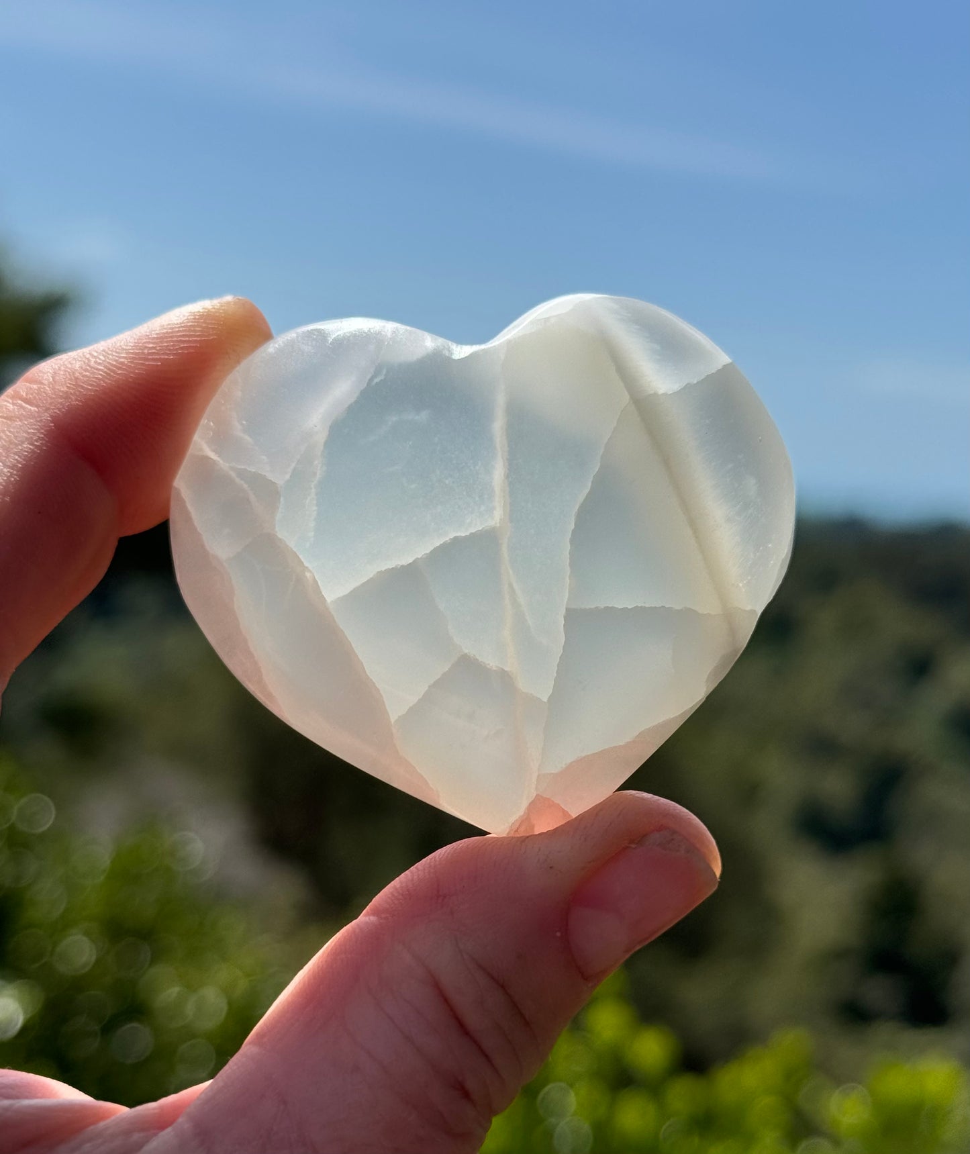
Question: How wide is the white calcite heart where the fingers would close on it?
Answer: Just about 6.3 cm.

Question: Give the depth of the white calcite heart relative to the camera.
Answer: Its depth is about 17.3 cm.

